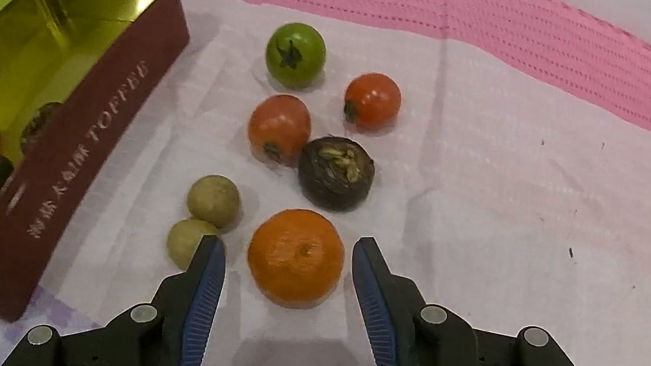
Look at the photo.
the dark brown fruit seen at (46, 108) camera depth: 18.2 cm
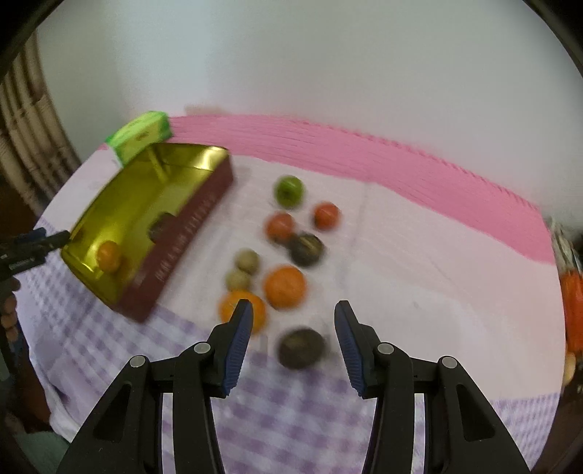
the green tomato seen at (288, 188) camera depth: 25.0 cm
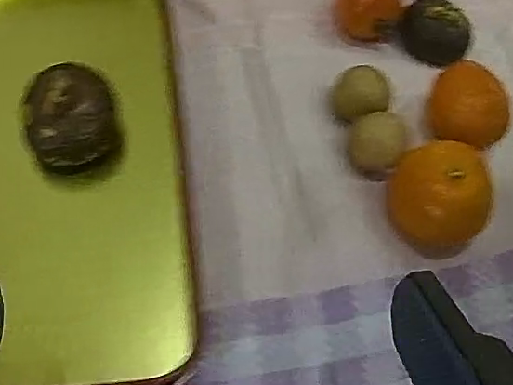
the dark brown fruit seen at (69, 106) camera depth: 21.1 cm
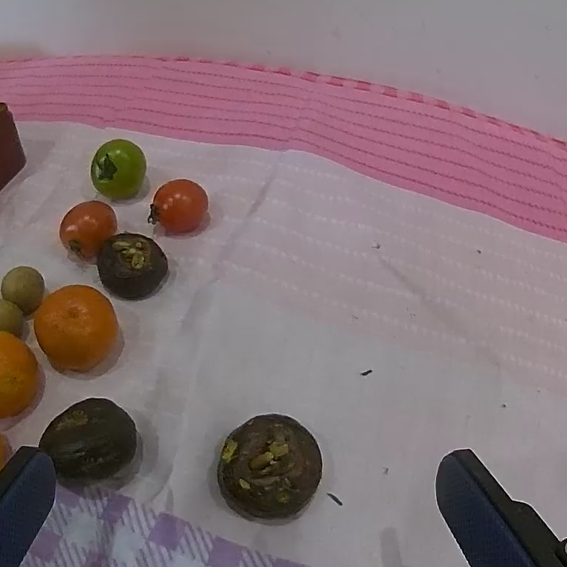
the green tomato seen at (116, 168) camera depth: 26.1 cm
